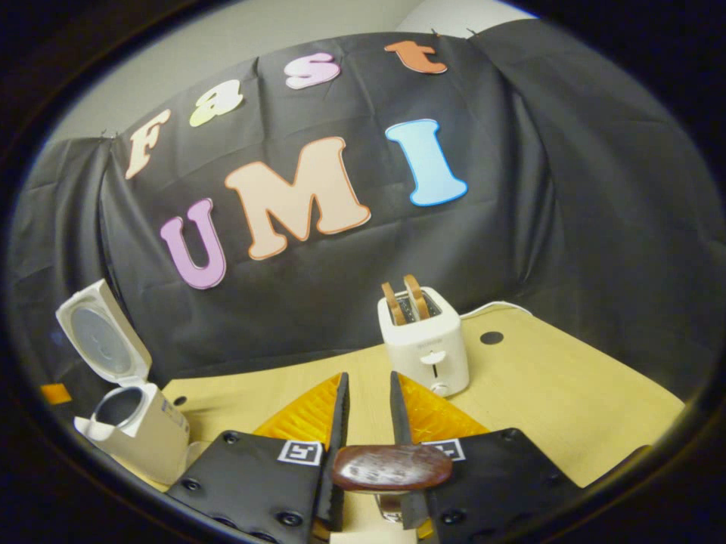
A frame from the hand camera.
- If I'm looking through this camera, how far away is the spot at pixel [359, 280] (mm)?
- 673 millimeters
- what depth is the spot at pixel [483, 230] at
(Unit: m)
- 0.636 meters
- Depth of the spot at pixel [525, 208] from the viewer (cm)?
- 62.3 centimeters
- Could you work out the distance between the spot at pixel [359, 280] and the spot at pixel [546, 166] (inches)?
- 31.5 inches
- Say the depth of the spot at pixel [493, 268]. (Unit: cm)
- 65.8 centimeters
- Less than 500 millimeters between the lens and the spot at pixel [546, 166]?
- no
